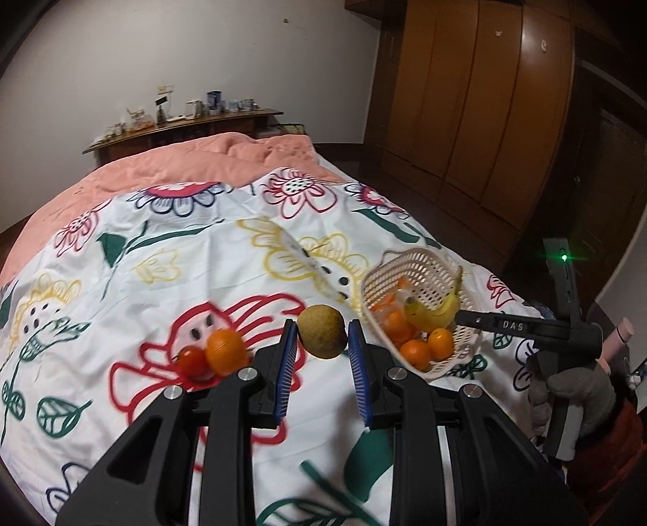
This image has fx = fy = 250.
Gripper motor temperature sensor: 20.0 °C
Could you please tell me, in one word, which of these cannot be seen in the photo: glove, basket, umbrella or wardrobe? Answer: Umbrella
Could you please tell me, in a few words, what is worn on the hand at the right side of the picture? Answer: A grey glove
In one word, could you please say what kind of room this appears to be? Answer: Bedroom
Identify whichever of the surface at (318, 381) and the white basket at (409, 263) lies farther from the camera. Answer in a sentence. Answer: Of the surface at (318, 381) and the white basket at (409, 263), the one sitting further away is the white basket at (409, 263).
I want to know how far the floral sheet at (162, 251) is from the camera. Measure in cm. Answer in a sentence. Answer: The range from the camera to the floral sheet at (162, 251) is 27.2 cm.
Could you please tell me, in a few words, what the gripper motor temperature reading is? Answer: 20.0 °C
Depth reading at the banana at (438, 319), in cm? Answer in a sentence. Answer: From the viewpoint of this photo, the banana at (438, 319) is 30.0 cm away.
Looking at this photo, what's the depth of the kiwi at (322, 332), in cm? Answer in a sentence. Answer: Measured from the camera, the kiwi at (322, 332) is 11.7 cm away.
